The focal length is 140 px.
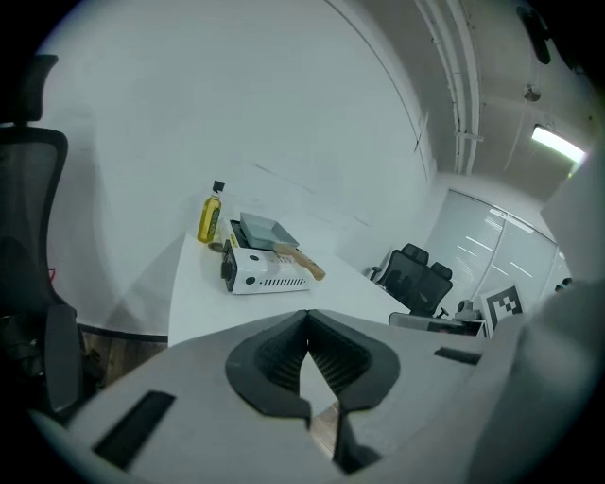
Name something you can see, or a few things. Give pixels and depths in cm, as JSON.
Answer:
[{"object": "pan", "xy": [265, 231], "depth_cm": 52.3}]

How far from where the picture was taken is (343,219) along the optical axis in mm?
921

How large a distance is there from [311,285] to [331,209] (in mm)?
525

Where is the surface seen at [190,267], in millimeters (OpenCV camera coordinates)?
(-284, 65, 302)

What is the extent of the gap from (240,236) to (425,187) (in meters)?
2.506

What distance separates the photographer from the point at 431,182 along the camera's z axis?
1794 millimetres

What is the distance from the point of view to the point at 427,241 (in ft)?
6.386

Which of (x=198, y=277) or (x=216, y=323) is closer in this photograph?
(x=216, y=323)

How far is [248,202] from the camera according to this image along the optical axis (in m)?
0.552

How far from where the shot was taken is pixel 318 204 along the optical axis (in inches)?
29.65

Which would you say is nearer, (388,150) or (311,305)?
(311,305)

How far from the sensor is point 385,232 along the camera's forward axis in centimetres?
136.9

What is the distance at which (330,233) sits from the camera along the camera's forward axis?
902 mm

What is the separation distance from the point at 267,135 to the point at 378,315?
2.633 ft

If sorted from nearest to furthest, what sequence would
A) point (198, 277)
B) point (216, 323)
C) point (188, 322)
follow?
point (188, 322)
point (216, 323)
point (198, 277)

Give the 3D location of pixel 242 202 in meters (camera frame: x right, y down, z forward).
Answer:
(-0.246, -0.159, 0.540)

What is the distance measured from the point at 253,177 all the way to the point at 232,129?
0.637 ft

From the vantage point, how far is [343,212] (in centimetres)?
89.2
